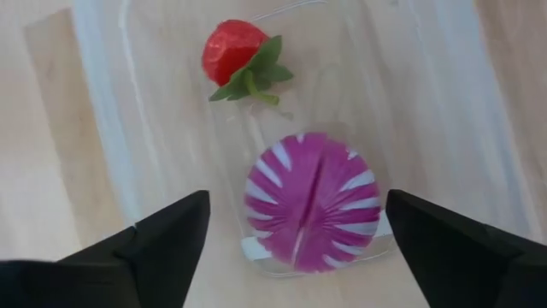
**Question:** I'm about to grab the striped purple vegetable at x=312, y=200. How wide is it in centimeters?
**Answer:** 5.1

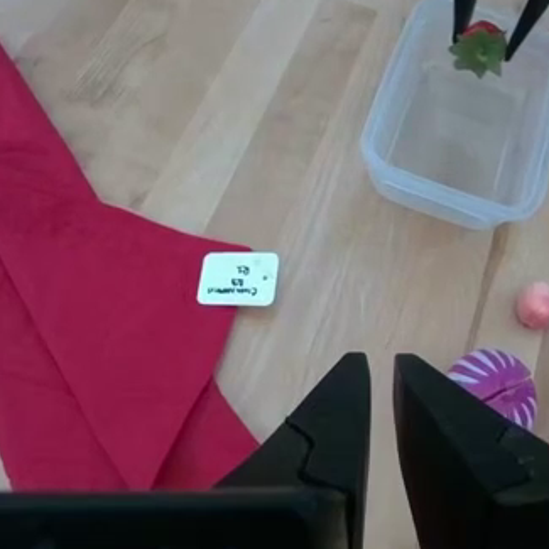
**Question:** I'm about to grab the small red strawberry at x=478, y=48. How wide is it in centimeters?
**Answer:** 3.5

